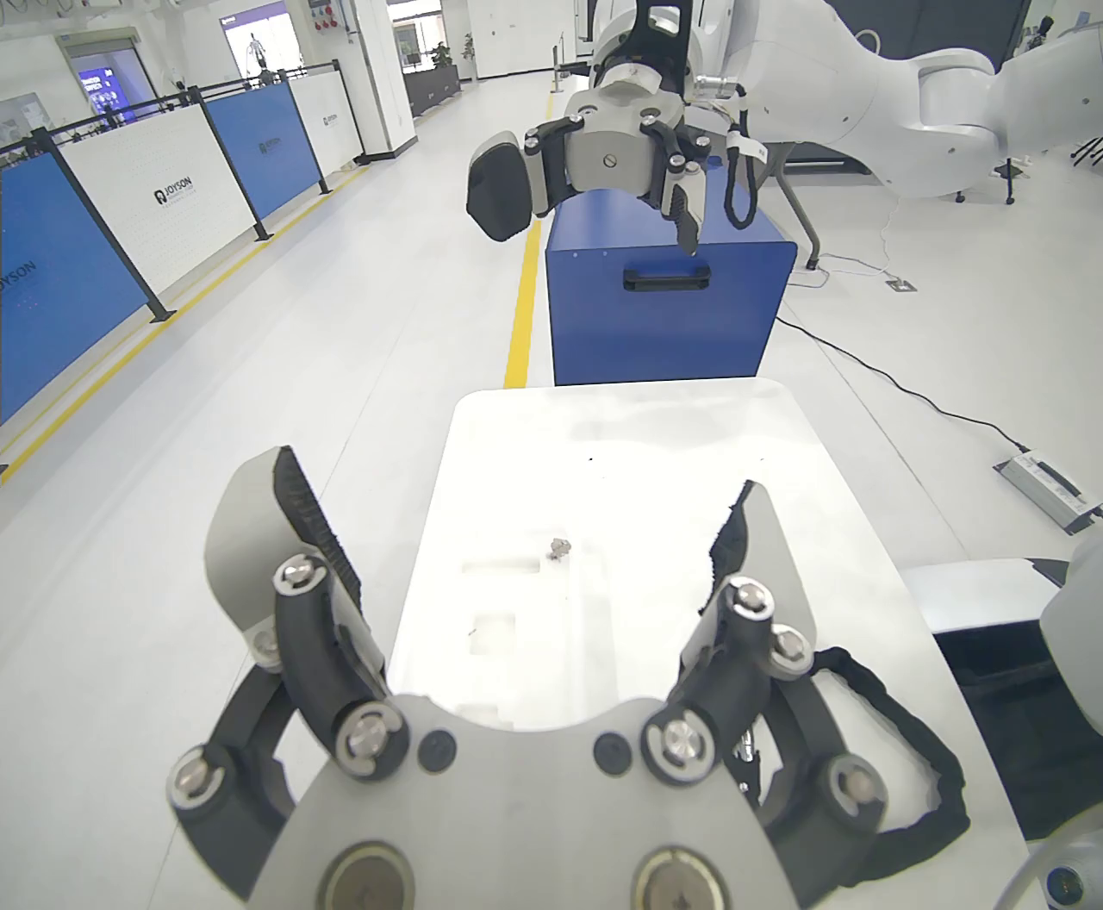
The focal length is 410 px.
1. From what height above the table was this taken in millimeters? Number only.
470
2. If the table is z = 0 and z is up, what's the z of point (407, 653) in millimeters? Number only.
30
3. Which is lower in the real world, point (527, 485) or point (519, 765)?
point (527, 485)
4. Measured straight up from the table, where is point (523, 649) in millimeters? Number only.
30
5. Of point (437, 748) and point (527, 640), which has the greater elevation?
point (437, 748)
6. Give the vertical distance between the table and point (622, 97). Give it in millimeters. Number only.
448
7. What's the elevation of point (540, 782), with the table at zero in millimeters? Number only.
399
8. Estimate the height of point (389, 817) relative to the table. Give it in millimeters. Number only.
401
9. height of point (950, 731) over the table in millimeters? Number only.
0
